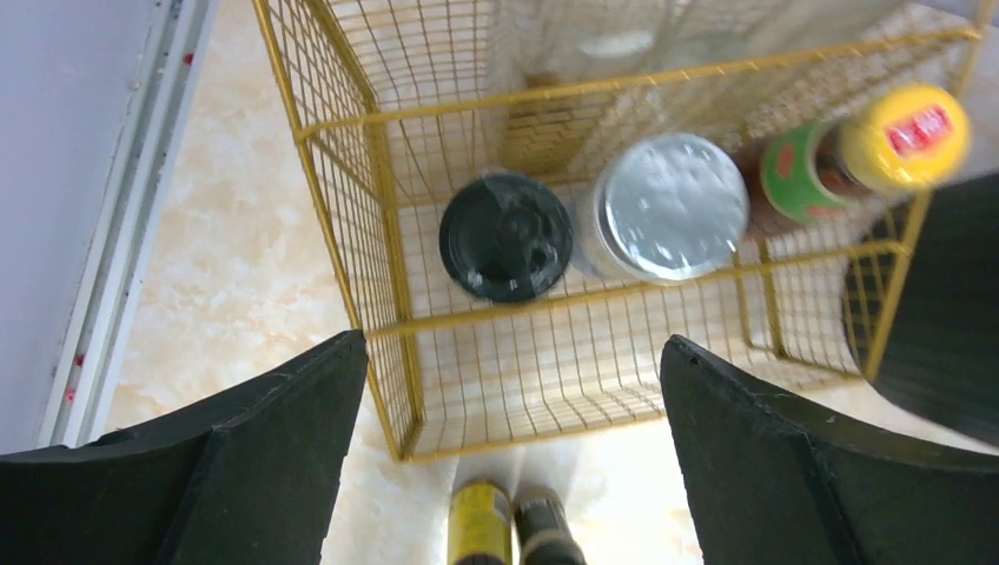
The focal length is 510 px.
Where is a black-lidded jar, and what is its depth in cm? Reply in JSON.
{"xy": [504, 223], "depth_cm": 22.7}
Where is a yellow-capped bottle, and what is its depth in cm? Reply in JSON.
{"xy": [890, 150], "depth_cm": 15.8}
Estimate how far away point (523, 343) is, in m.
0.379
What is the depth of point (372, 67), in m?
0.371
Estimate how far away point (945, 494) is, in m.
0.051
